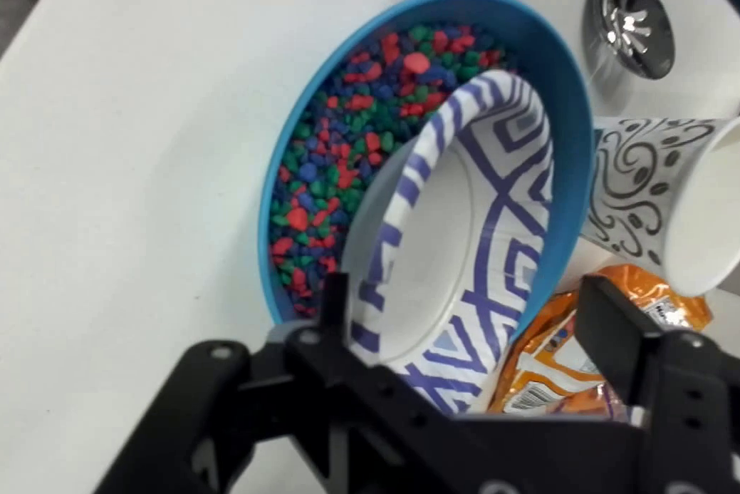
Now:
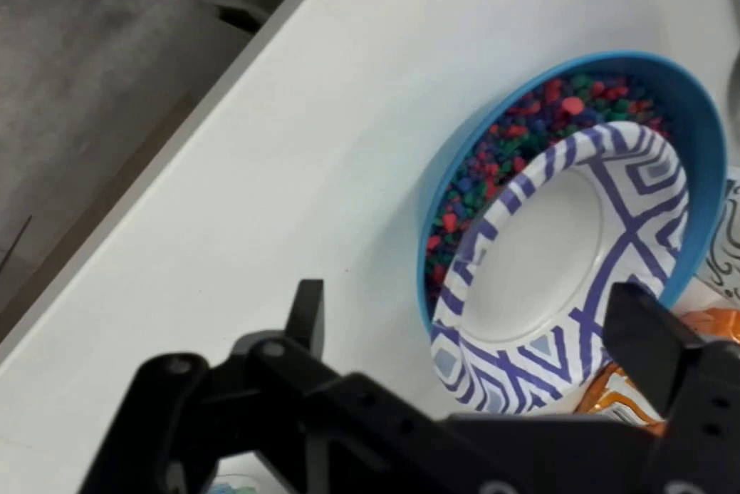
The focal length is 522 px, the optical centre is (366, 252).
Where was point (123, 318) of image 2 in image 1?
out of view
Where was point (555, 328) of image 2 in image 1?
[452, 319]
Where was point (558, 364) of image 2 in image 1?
[467, 357]
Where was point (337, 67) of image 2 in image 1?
[126, 48]
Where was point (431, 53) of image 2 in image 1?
[246, 22]
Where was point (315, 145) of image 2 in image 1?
[118, 150]
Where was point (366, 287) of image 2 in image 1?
[227, 312]
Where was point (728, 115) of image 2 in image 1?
[587, 65]
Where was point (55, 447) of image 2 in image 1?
out of view
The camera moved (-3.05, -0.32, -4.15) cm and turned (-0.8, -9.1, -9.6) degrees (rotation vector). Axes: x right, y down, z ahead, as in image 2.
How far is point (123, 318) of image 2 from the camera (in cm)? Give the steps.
Same point in image 1: out of view, so can't triangulate
Depth ≈ 26.4 cm
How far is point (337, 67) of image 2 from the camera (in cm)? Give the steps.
Same point in image 1: (126, 48)
Lens distortion: small
Without the rotation = (126, 48) rotated by (0.8, 9.1, 9.6) degrees = (254, 22)
Disparity in x = 254 − 337 = -83 px
Pixels from centre = 254 − 366 = -112 px
Depth = (focal length × move right − pixels from centre × move ahead) / disparity = (522 × (-3.05) − (-112) × (-4.15)) / (-83) = (-1592.1 − 464.8) / (-83) = -2056.9 / (-83) = 24.8 cm
